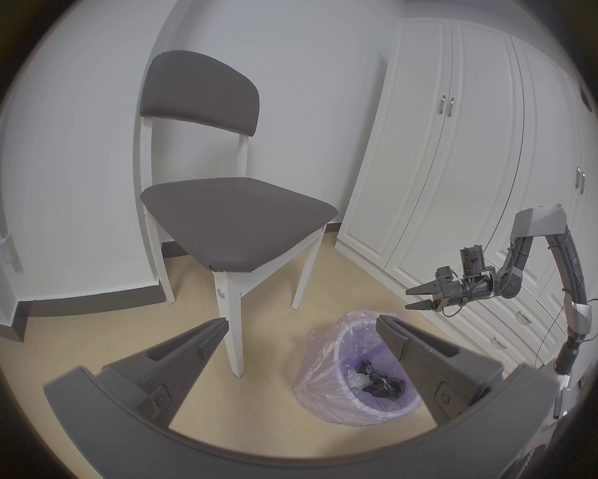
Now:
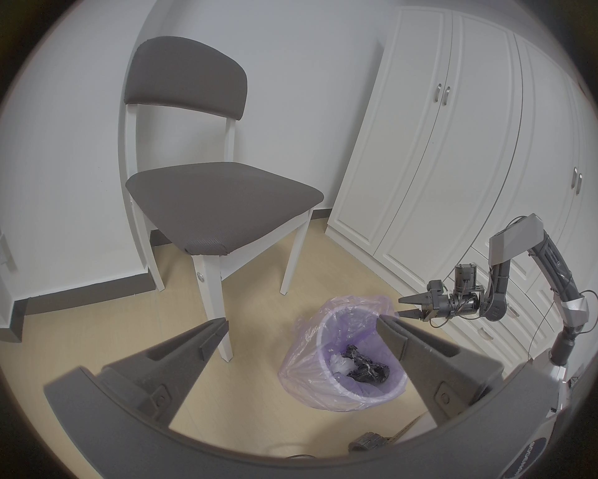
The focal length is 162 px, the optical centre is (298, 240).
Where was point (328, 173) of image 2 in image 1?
[337, 188]
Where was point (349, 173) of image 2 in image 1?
[358, 187]
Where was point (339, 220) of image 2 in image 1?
[349, 234]
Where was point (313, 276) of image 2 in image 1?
[325, 290]
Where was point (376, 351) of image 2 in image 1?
[391, 366]
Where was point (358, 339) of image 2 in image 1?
[373, 354]
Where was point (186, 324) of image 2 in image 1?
hidden
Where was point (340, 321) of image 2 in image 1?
[356, 336]
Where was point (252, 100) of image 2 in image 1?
[263, 117]
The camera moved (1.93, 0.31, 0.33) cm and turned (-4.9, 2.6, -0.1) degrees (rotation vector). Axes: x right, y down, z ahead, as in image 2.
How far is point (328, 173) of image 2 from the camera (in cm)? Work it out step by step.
In image 1: (337, 188)
Lens distortion: small
With the camera's turn undone = (337, 188) rotated by (4.9, -2.6, 0.1) degrees = (331, 173)
Parallax in x = 331 - 328 = 3 px, too small to triangulate
Estimated depth ≈ 116.1 cm
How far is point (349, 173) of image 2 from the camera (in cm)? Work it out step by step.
In image 1: (358, 187)
Lens distortion: small
With the camera's turn undone = (358, 187) rotated by (4.9, -2.6, 0.1) degrees = (352, 172)
Parallax in x = 352 - 349 = 3 px, too small to triangulate
Estimated depth ≈ 93.3 cm
